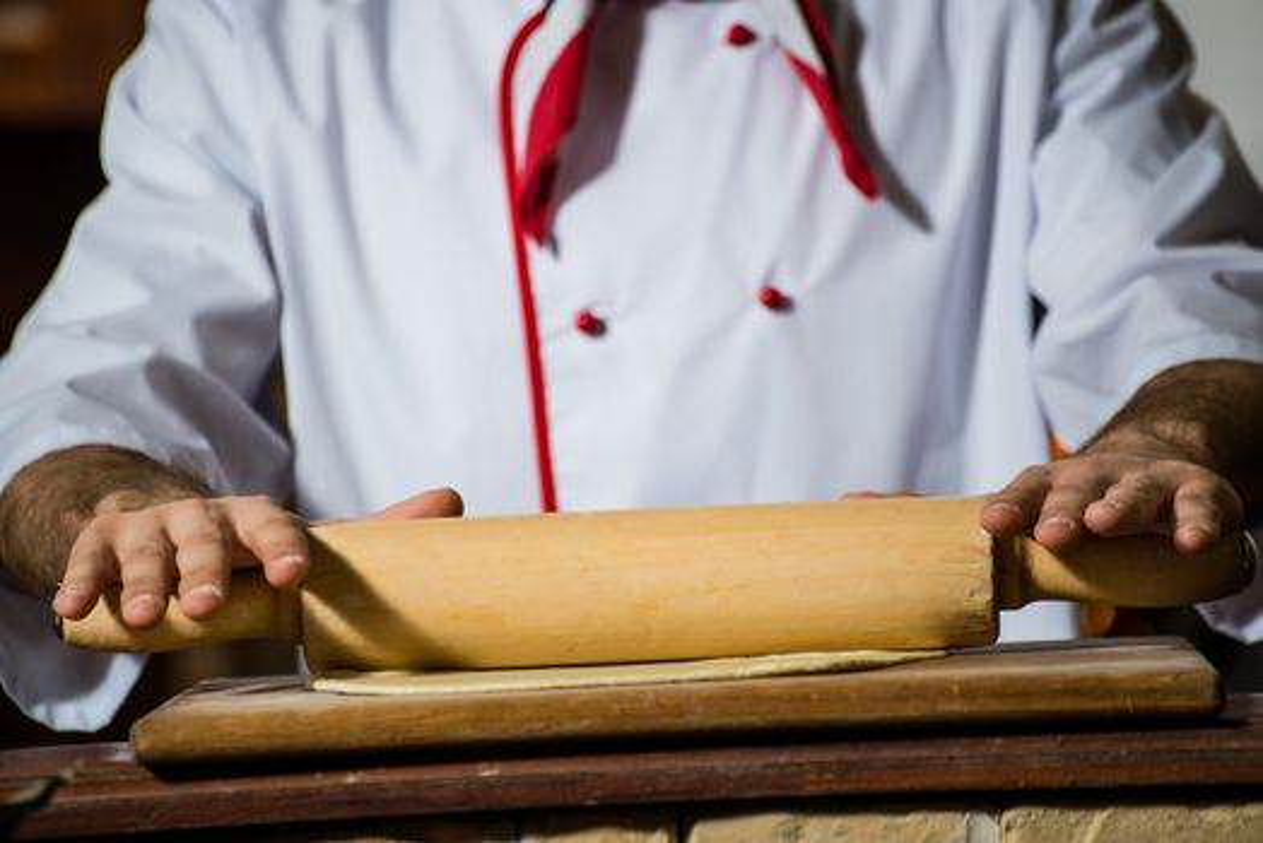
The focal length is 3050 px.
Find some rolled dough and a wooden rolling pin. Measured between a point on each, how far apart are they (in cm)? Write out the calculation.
Rolled dough: at (608, 675), depth ≈ 114.3 cm
Wooden rolling pin: at (671, 586), depth ≈ 117.4 cm
Offset across the image ≈ 4.0 cm
Depth offset = 117.4 - 114.3 = 3.1 cm
Straight-line distance = √(offset across the image² + depth offset²) = √(4.0² + 3.1²) = 5.1 cm
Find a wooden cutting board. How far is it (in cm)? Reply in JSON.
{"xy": [692, 706], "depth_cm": 108.4}
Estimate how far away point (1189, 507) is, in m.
1.20
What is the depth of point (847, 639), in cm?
118.2
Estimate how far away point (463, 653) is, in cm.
118.8
